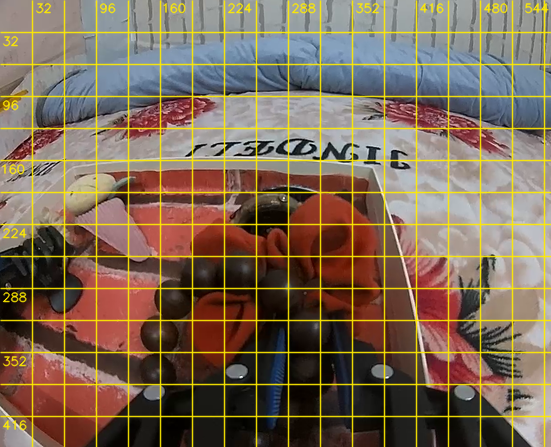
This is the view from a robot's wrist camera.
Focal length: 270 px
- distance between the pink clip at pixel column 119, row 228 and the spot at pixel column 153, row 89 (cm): 58.2
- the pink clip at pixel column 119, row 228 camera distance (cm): 18.6
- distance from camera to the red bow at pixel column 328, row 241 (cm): 10.8
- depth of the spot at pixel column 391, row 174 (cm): 26.9
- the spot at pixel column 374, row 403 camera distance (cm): 6.0
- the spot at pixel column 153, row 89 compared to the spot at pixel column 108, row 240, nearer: spot at pixel column 108, row 240
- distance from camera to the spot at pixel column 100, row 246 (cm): 19.2
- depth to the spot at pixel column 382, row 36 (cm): 78.0
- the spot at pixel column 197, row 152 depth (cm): 32.9
